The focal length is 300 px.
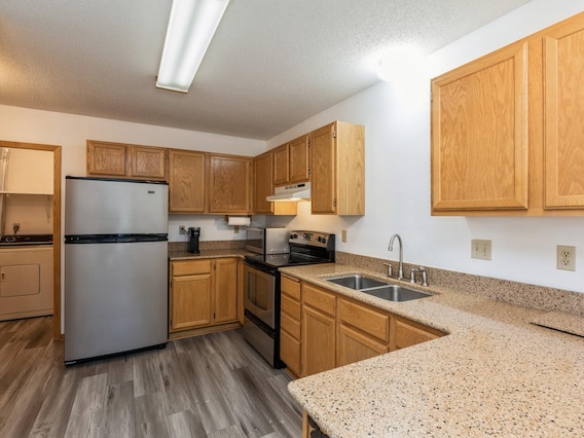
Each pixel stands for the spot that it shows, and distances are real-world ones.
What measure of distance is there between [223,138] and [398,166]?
2.71 meters

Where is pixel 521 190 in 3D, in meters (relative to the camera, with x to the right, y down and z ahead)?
(1.03, -0.13, 1.32)

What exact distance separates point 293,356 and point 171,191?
2.33 m

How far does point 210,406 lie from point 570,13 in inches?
124

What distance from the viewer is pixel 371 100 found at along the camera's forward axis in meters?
2.60

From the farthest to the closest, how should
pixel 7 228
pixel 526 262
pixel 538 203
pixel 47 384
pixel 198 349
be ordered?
pixel 7 228
pixel 198 349
pixel 47 384
pixel 526 262
pixel 538 203

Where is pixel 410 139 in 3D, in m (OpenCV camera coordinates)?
(0.91, -0.61, 2.25)

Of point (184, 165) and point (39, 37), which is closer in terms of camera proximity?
point (39, 37)

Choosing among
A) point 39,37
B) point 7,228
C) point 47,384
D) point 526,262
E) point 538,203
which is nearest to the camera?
point 538,203

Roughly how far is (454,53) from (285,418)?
108 inches

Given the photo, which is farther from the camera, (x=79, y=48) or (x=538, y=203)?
(x=79, y=48)

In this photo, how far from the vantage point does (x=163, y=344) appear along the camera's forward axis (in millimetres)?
3094

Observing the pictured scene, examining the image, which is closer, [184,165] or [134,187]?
[134,187]

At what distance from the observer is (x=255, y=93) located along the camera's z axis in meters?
2.78

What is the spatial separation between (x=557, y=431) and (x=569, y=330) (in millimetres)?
760

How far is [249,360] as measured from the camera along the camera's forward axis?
9.40 ft

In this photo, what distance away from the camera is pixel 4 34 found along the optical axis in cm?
190

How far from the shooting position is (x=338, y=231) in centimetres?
301

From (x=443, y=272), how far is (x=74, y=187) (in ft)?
10.5

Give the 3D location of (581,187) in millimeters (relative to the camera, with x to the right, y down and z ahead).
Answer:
(1123, -122, 1143)

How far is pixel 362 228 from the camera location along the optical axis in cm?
271

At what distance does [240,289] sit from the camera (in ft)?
11.8

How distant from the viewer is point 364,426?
26.3 inches
